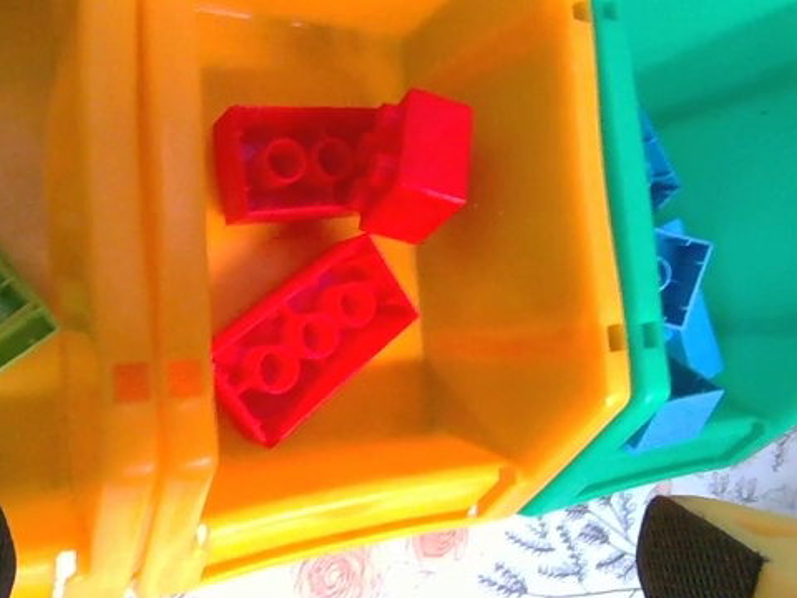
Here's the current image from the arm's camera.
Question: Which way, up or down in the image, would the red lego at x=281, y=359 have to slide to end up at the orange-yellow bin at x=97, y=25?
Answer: up

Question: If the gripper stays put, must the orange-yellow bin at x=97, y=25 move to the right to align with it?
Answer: yes

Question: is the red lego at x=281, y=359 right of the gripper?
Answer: no

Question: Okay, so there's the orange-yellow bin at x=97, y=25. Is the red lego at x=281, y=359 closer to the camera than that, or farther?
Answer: farther

